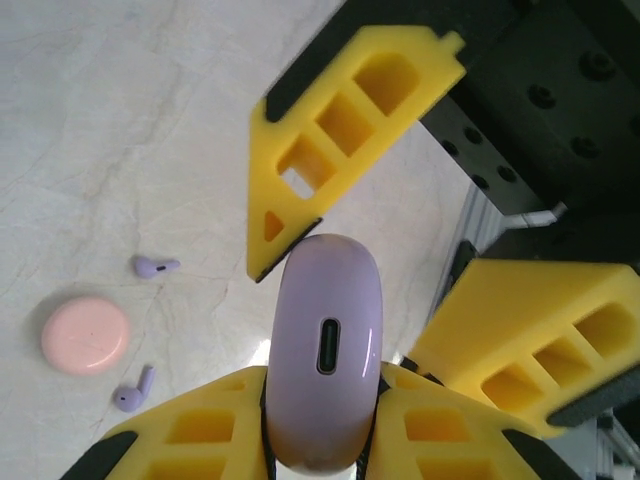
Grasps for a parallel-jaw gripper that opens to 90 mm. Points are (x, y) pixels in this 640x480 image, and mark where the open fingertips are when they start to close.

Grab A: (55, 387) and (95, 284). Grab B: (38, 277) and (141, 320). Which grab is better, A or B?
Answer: A

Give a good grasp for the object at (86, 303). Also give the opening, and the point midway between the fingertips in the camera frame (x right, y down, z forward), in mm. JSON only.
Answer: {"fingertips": [[75, 283], [98, 389]], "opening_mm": 71, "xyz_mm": [-150, 62, 256]}

